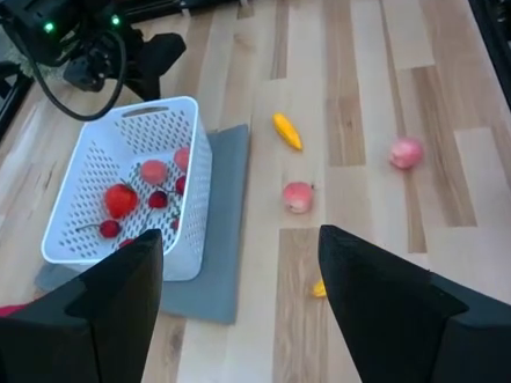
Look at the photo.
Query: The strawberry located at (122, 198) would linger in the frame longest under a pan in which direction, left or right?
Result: left
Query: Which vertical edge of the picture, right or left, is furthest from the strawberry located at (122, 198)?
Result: right
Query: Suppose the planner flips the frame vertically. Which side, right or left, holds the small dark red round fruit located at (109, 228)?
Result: left
